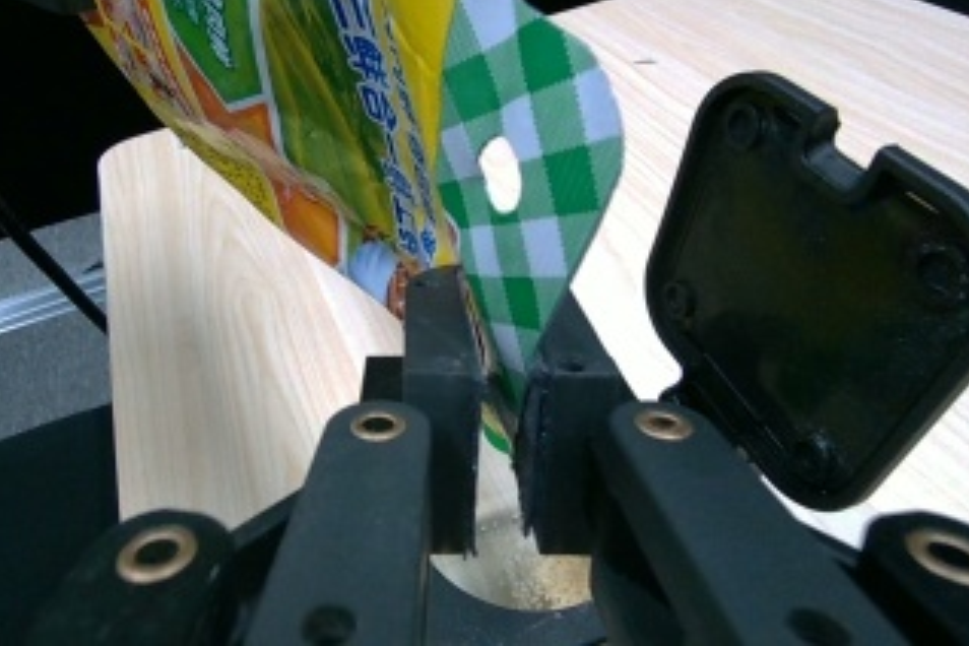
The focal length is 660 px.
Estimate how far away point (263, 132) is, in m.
0.156
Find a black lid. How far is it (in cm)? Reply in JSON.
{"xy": [833, 272], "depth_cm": 12.0}
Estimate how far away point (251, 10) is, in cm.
13.5
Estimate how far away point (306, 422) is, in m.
0.281
